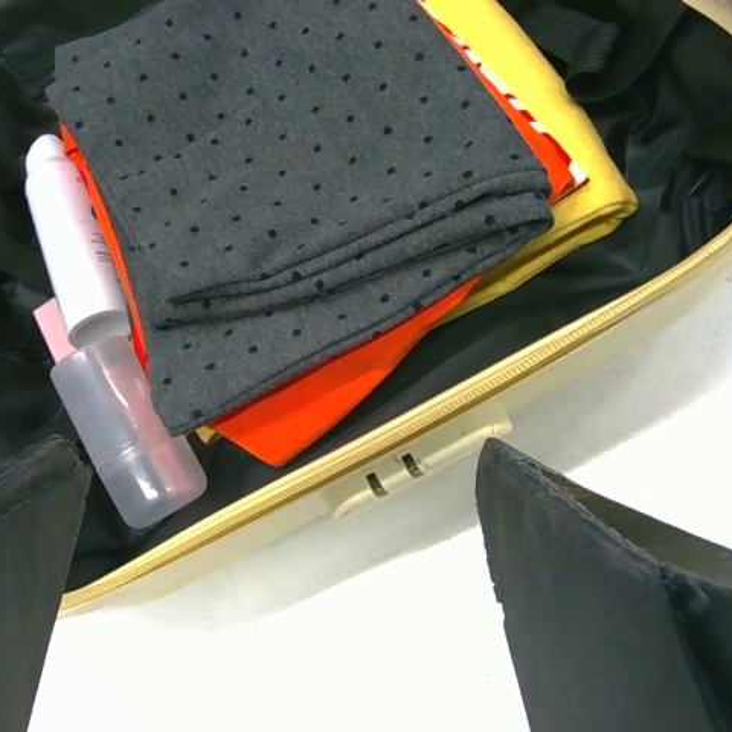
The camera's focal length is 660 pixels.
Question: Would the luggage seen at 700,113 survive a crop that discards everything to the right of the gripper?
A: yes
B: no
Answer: B

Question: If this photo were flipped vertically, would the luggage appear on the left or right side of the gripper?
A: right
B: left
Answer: A

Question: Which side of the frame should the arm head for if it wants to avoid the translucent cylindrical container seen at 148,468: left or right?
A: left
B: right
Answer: B

